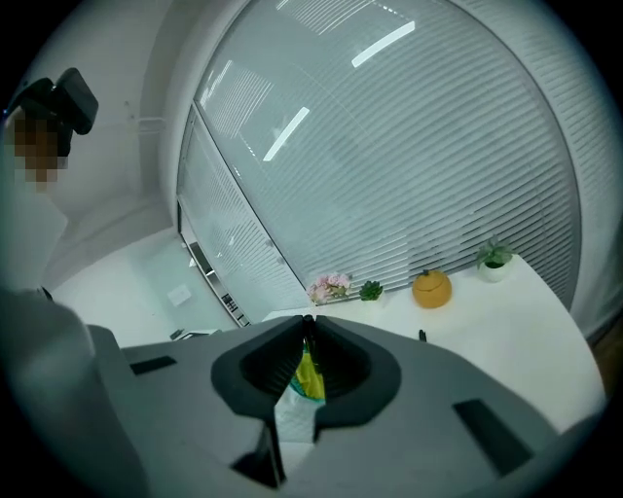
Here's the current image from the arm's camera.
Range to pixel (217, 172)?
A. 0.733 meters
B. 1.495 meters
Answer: A. 0.733 meters
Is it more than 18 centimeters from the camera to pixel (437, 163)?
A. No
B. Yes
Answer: B. Yes
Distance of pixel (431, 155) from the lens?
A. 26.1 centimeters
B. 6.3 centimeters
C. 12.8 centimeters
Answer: A. 26.1 centimeters
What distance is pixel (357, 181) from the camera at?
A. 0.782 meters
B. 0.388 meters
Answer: B. 0.388 meters
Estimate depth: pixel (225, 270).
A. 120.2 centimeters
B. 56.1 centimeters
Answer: A. 120.2 centimeters
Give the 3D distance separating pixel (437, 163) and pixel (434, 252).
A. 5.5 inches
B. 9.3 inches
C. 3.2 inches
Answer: B. 9.3 inches
